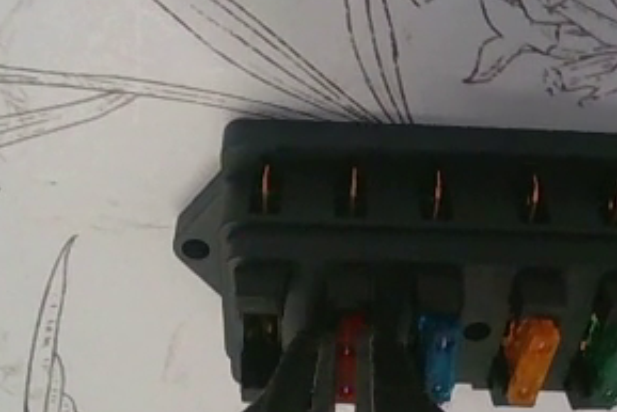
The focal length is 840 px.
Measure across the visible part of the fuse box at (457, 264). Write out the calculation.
Real span: about 4.8 cm
Opposite edges: (454, 387), (462, 129)
Apparent span = sqrt((462 - 454)^2 + (387 - 129)^2) = 258 px
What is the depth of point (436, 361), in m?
0.14
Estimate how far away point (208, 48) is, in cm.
14.4
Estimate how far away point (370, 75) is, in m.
0.15
